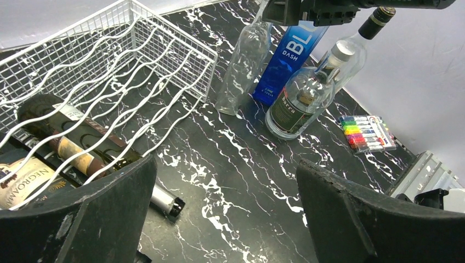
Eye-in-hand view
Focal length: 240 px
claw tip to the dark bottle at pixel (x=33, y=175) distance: 12 inches.
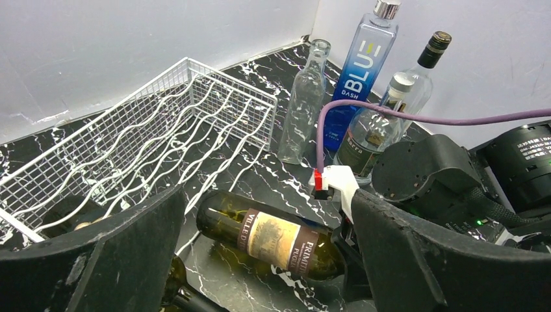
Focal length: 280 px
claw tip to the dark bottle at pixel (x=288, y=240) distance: 9 inches.
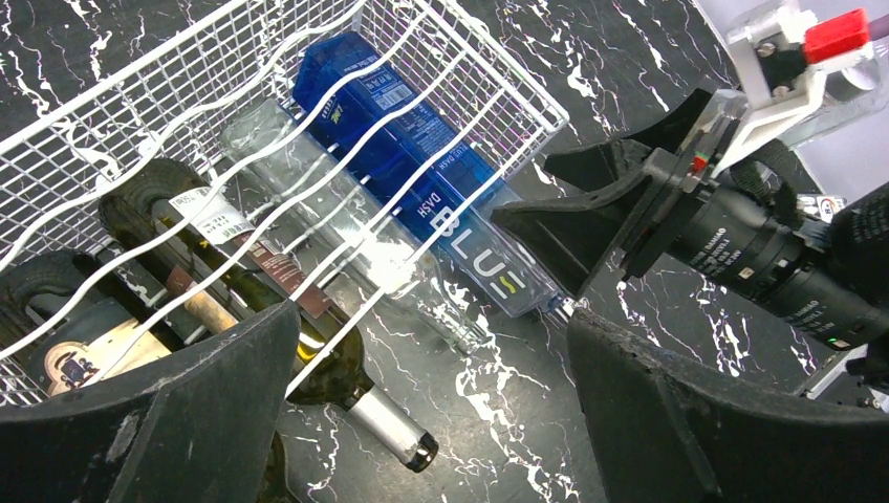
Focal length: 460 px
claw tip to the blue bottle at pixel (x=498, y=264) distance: 9 inches.
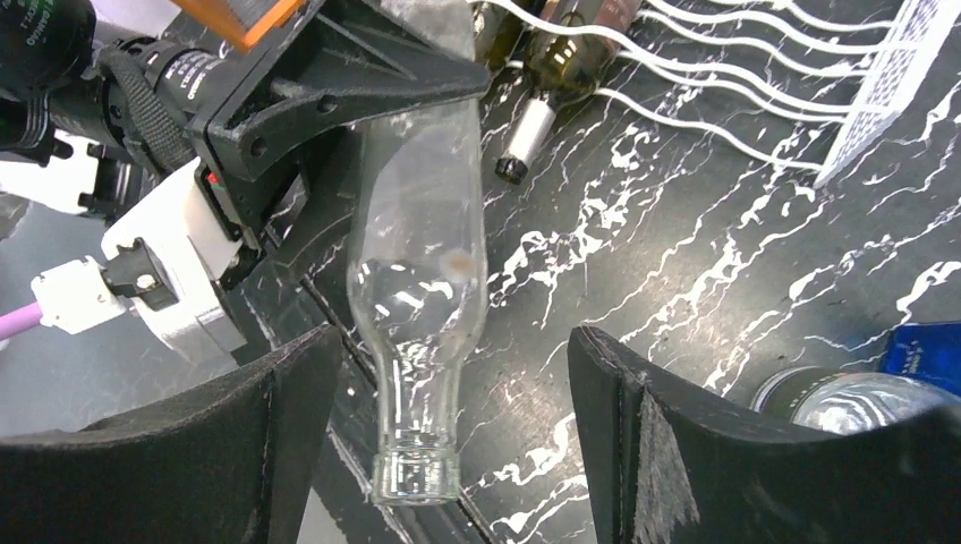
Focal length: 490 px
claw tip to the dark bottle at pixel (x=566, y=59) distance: 13 inches.
